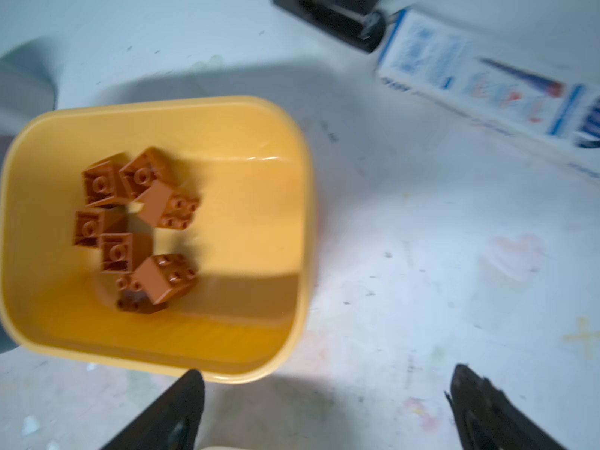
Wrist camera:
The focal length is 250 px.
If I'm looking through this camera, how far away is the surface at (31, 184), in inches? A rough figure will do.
roughly 9in
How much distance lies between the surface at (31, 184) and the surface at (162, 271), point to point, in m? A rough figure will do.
roughly 0.12m
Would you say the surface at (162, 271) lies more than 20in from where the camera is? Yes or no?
no
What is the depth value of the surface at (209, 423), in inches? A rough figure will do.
roughly 9in
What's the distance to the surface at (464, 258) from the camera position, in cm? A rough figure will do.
roughly 18cm
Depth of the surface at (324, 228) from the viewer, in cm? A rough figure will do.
roughly 21cm
